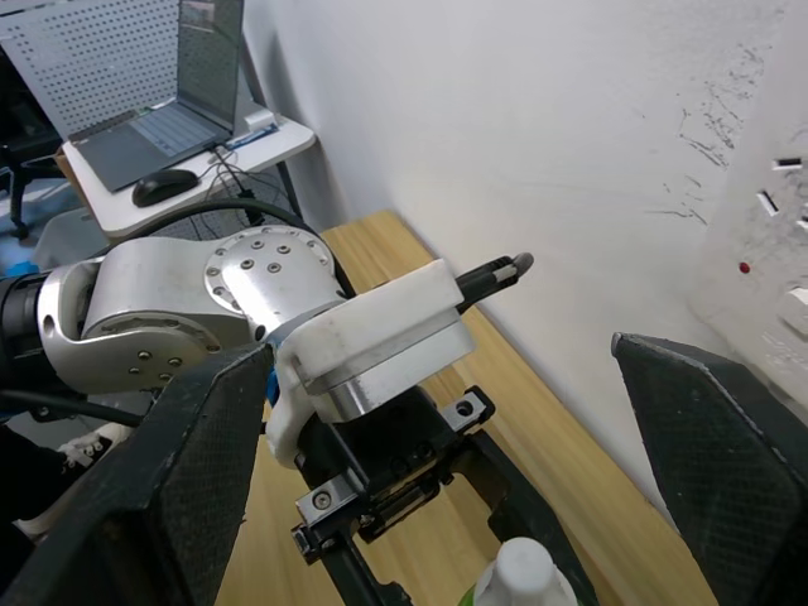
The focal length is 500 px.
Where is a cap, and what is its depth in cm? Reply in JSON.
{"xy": [518, 582], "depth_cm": 10.7}
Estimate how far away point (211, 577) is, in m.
0.072
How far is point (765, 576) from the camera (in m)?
0.064
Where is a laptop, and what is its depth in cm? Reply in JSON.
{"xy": [166, 126], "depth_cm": 94.2}
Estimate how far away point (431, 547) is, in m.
0.297
